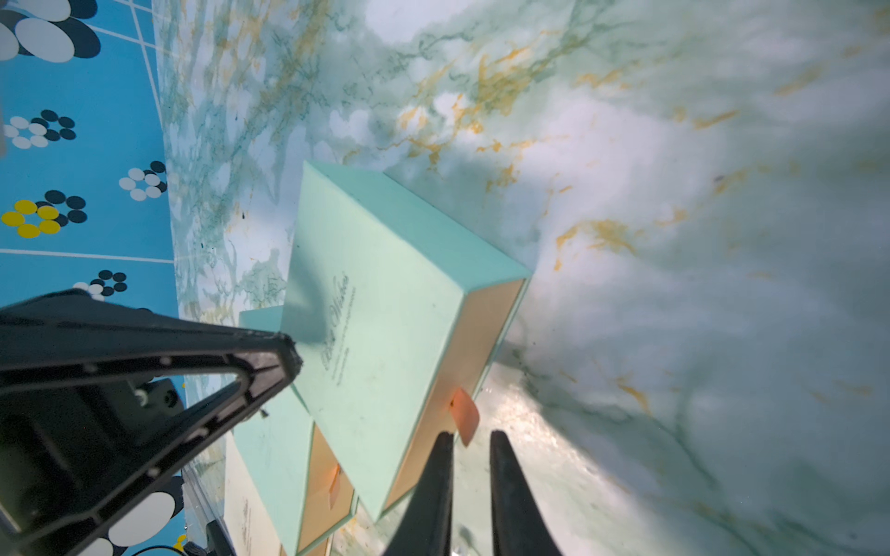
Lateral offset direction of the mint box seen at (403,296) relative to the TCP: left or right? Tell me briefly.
The mint box seen at (403,296)? left.
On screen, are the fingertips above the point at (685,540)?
Yes.
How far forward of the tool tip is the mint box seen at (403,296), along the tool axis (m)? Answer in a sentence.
I'd say 0.013 metres.
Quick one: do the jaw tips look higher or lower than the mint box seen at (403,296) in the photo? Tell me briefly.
In the photo, the jaw tips appear lower than the mint box seen at (403,296).
